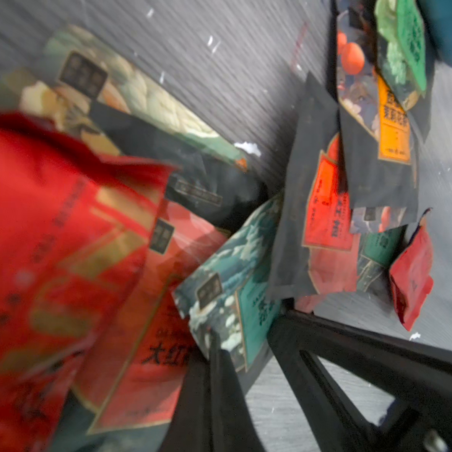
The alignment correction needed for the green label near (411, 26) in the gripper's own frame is 4.4 in right and 4.5 in up.
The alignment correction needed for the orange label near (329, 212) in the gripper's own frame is 2.2 in right and 1.6 in up.
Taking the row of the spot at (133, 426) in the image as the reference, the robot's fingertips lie above it.
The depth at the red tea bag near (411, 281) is 8.0 in.
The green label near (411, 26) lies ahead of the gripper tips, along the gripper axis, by 4.1 in.
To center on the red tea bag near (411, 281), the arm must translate right.
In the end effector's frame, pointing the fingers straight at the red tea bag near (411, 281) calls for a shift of 6.5 in right and 1.7 in down.
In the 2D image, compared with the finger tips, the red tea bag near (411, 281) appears higher.
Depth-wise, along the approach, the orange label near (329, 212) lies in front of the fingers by 1.6 in.
